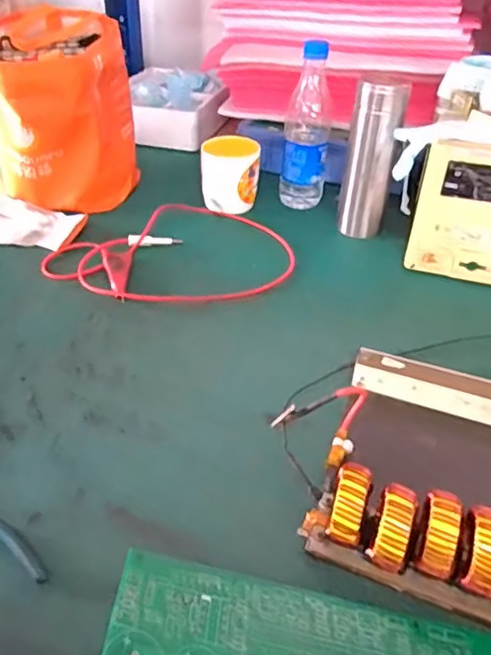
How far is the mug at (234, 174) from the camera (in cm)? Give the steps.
Edge pixels: (228, 134), (228, 215)
Real size ≈ 11.4 cm
Apparent size = 215 − 134 = 81 px
Focal length ≈ 550 px
Depth = focal length × real size ÷ apparent size = 550 × 11.4 ÷ 81 = 77.4 cm
